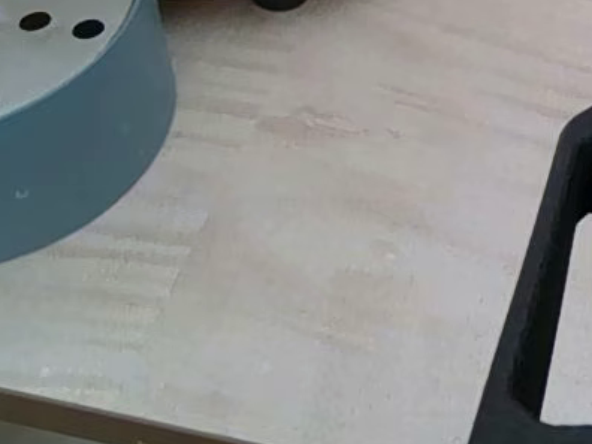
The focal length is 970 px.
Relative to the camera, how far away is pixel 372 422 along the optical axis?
24.7cm

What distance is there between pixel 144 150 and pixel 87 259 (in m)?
0.035

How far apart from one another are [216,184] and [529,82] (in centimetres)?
10.6

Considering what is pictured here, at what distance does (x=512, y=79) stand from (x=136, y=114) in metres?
0.117

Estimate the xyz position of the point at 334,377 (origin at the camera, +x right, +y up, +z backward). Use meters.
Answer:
(0.011, -0.040, -0.255)

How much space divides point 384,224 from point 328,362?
4.6 cm

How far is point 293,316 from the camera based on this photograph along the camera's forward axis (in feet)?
0.876

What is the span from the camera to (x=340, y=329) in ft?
0.863

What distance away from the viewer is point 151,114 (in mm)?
293

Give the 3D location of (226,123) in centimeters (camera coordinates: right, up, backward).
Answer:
(-2.0, 3.1, -31.0)

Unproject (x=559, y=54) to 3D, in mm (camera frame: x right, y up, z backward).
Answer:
(89, 58, -318)

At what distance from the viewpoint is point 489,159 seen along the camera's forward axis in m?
0.293

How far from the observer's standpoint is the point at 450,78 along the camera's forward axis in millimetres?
314

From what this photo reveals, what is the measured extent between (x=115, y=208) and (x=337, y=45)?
9.0cm

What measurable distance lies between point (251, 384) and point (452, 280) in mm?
60

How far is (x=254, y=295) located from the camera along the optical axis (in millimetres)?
272

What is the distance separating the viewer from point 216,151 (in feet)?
0.996

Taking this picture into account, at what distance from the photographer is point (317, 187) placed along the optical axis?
291mm
